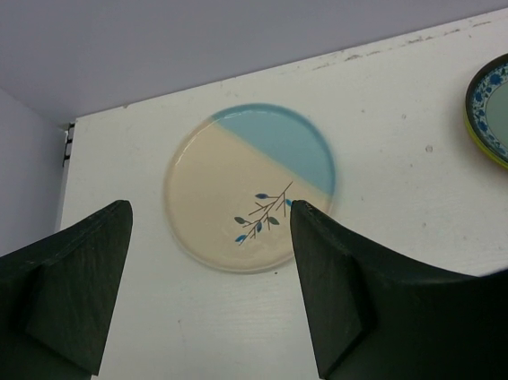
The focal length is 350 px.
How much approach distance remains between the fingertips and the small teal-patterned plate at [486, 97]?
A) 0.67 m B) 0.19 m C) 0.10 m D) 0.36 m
B)
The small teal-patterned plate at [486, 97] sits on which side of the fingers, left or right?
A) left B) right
B)
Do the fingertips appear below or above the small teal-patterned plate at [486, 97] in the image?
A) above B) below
B)
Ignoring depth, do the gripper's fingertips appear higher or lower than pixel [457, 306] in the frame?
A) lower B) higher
B)
